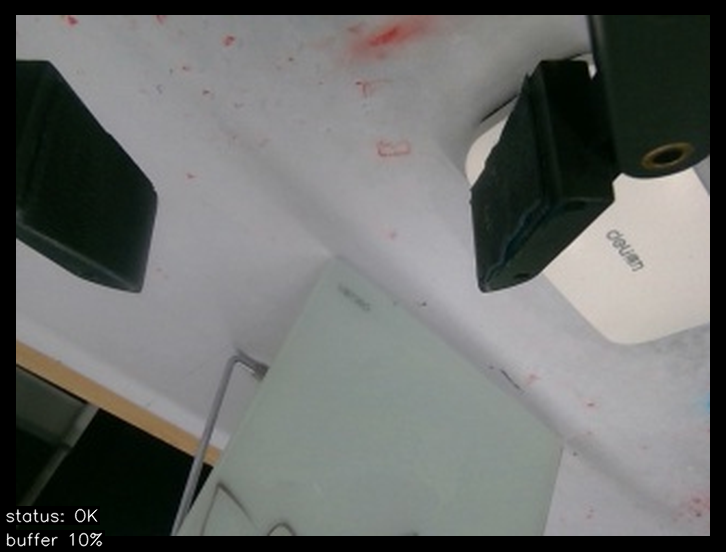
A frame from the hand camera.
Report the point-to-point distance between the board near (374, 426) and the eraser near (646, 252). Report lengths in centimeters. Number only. 14.3
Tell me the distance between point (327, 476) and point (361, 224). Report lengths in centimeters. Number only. 11.9
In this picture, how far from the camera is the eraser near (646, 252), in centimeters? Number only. 18.2
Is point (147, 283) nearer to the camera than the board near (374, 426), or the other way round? board near (374, 426)
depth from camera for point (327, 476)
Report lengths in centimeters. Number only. 21.7
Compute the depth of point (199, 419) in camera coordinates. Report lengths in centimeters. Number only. 40.1
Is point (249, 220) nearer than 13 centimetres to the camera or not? nope
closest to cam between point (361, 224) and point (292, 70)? point (292, 70)
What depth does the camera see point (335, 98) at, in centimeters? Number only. 18.7
